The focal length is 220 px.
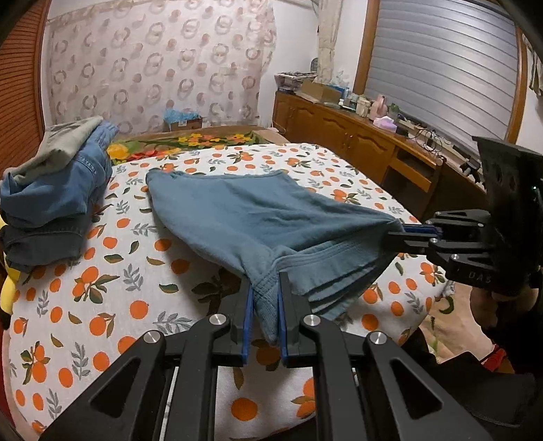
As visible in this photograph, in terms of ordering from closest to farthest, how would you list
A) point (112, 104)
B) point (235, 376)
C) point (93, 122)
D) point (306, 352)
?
1. point (306, 352)
2. point (235, 376)
3. point (93, 122)
4. point (112, 104)

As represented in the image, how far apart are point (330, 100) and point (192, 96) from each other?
1.306m

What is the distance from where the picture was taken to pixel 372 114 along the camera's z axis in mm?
1513

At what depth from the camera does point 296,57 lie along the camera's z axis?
192.6cm

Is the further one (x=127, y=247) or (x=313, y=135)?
(x=313, y=135)

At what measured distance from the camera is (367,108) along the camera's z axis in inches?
61.22

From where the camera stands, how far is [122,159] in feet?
3.002

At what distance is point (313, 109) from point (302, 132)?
0.274m

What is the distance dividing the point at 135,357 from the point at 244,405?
0.125m

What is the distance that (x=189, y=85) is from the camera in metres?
1.665

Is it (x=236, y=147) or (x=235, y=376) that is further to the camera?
(x=236, y=147)

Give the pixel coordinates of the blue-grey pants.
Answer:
[243,216]

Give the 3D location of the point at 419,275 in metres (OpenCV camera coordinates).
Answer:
(0.221, 0.079, 0.258)

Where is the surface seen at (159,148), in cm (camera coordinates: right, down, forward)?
(-63.1, -41.4, 105.7)

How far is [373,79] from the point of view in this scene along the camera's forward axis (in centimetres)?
157.4

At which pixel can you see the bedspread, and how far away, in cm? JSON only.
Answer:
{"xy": [139, 279], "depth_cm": 19.3}

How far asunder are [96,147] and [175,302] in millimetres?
255

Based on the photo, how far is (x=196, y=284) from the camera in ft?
0.676

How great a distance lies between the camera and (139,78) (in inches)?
54.01
